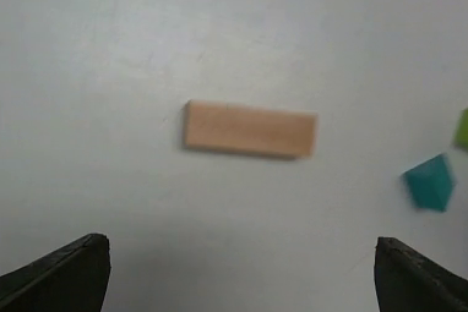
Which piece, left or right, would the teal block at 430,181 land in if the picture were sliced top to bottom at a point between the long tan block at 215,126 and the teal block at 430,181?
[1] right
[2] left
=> [1] right
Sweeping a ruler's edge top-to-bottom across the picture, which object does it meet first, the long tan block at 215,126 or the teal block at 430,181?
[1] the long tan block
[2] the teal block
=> [1] the long tan block
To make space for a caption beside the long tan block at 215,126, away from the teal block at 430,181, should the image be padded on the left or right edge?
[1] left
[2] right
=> [1] left
